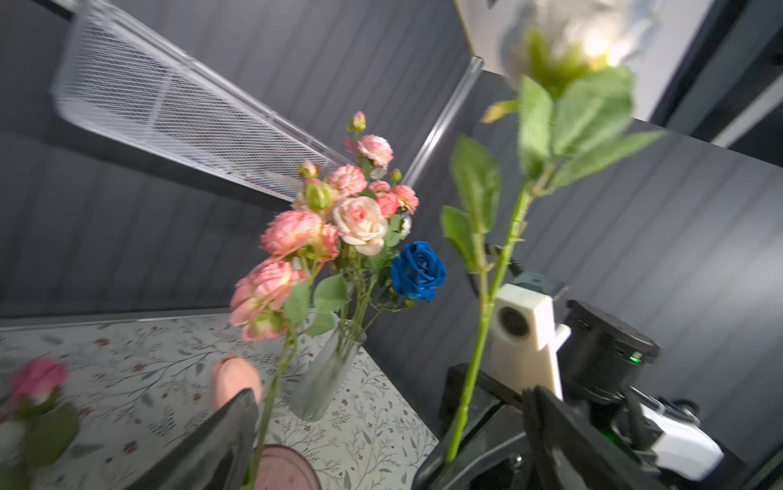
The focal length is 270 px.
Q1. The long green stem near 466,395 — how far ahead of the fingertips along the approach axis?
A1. 5.0 centimetres

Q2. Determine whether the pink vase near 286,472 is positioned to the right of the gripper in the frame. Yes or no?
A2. no

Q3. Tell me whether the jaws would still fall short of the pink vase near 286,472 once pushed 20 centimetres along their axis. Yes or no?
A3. no

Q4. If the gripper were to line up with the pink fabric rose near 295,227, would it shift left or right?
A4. left

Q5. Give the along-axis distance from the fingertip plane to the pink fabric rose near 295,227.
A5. 18.6 centimetres

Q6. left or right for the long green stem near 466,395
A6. right

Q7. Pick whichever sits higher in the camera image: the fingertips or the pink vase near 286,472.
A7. the fingertips

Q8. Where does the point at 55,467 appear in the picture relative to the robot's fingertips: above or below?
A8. below

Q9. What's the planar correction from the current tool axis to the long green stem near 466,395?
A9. right: 4.7 centimetres, down: 6.4 centimetres

